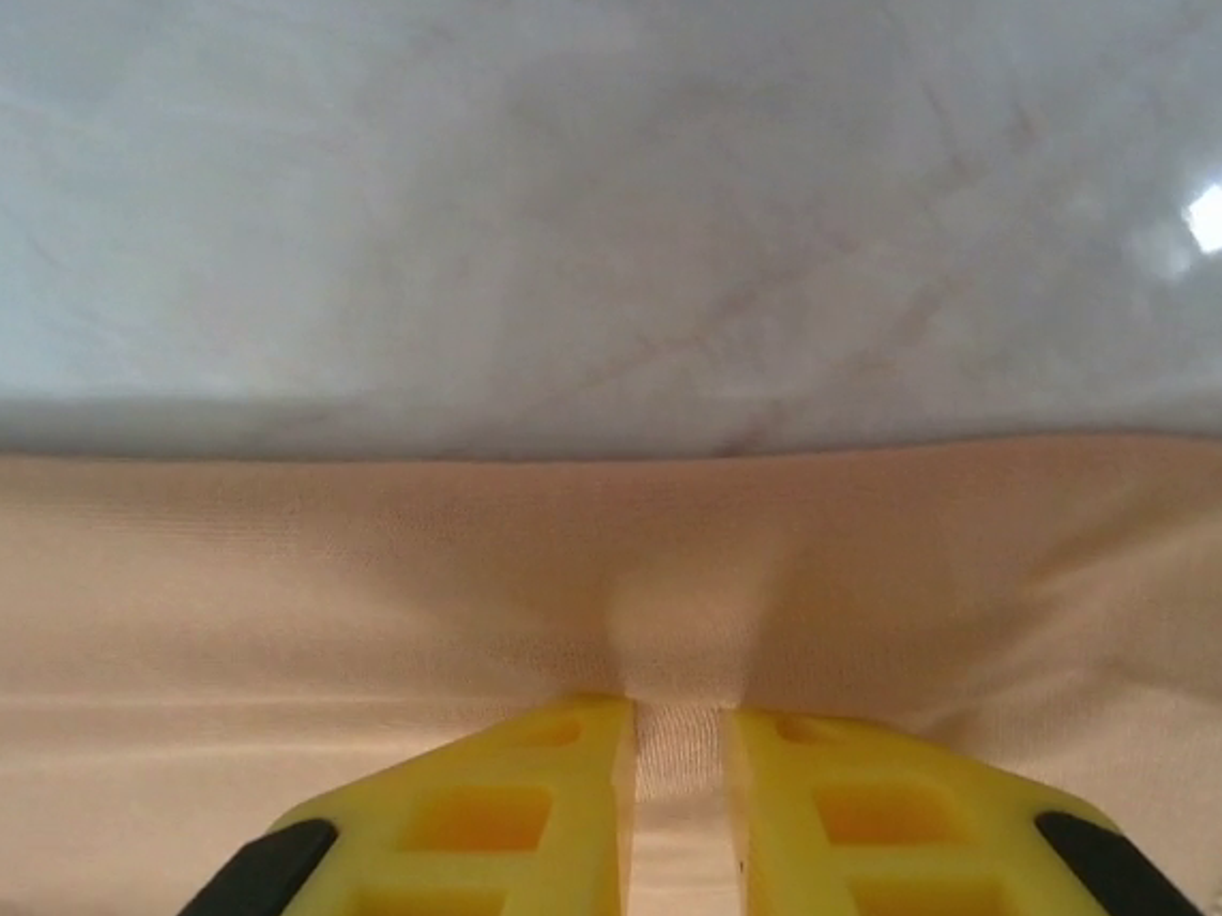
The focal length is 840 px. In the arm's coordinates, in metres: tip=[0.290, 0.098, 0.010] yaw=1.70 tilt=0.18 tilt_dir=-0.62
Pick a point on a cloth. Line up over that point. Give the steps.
Cloth: at (1116, 617)
Spot straight below the gripper: (679, 728)
Offset right in the picture ≈ 0.040 m
Offset up in the picture ≈ 0.022 m
Picture right, in the arm's axes = (cos(yaw), sin(yaw)) = (cos(1.70), sin(1.70)) = (-0.129, 0.992)
Picture up, in the arm's axes = (-sin(yaw), cos(yaw)) = (-0.992, -0.129)
Move = offset right × picture right + offset up × picture up = 0.040 × (-0.129, 0.992) + 0.022 × (-0.992, -0.129) = (-0.027, 0.037) m
New position = tip + move = (0.290, 0.098) + (-0.027, 0.037) = (0.263, 0.135) m
Distance to move = √((-0.027)² + 0.037²) = 0.046 m
Lined up already (within 0.02 m)? 0.046 ≥ 0.02, so no
